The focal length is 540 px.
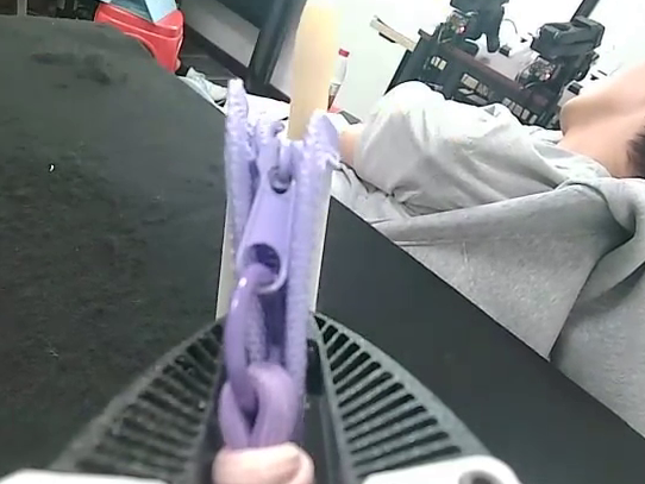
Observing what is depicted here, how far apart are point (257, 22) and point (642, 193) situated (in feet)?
7.095

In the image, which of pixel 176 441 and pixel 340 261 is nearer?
pixel 176 441

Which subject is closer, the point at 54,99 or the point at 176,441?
the point at 176,441

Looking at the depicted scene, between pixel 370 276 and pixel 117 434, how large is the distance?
422mm

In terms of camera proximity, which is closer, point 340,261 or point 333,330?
point 333,330

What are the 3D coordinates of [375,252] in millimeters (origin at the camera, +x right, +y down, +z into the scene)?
(53, 11, 543)

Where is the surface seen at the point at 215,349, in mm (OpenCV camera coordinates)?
(-24, 24, 119)

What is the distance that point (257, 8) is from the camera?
2.322 metres

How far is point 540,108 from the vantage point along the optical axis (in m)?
1.077

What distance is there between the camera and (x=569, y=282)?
1.798ft

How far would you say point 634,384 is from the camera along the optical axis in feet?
1.782

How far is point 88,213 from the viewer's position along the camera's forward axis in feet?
1.394

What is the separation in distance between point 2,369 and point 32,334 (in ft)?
0.093

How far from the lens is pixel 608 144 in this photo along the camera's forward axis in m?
0.638

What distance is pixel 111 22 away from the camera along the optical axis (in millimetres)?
1648

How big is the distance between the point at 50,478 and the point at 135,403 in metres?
0.022

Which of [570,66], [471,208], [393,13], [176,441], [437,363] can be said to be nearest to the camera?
[176,441]

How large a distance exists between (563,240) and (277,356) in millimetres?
482

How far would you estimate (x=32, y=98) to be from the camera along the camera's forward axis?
523 millimetres

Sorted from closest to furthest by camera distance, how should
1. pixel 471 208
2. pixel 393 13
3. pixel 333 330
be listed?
pixel 333 330 → pixel 471 208 → pixel 393 13

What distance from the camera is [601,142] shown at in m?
0.644

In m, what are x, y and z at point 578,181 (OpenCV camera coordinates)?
(0.231, -0.055, 0.489)

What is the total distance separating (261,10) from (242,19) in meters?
0.166
